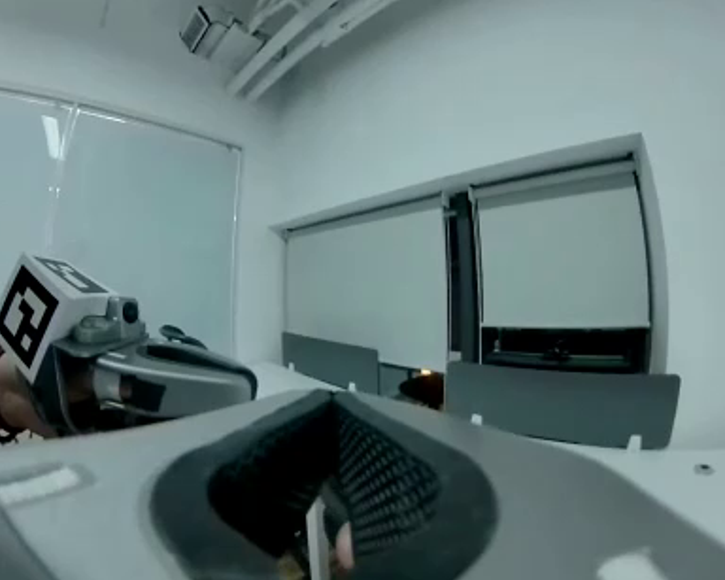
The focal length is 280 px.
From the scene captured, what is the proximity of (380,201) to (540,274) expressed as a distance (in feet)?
2.874

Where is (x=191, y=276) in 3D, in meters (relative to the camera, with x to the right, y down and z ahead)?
(-1.107, -0.061, 1.659)

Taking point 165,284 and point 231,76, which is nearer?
point 165,284

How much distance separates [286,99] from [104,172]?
152.4 cm

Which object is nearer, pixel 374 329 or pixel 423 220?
pixel 423 220

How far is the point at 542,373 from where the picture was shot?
0.901 m

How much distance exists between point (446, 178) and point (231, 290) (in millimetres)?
1557

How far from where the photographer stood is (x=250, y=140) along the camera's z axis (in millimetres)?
1903

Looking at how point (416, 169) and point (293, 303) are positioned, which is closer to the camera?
point (416, 169)

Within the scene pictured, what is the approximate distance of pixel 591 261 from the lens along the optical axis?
97.6 centimetres

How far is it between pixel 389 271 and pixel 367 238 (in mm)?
248

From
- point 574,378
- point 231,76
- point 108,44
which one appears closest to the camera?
point 574,378

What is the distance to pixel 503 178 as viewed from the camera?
1152 mm

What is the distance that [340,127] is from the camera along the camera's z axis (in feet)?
5.202

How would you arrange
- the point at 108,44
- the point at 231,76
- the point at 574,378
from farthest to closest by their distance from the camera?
the point at 231,76 > the point at 108,44 > the point at 574,378

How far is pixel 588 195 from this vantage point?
95.9 cm

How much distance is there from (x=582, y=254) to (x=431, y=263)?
2.195 feet

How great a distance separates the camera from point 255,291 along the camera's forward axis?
200.8 cm

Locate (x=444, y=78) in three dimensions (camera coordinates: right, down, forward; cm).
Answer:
(42.5, -100.6, 113.5)

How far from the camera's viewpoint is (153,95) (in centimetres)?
132.2

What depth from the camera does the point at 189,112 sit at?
5.016ft

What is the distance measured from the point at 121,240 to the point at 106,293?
166.5 centimetres

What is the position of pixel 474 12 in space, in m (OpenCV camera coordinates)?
(0.607, -1.341, 0.978)
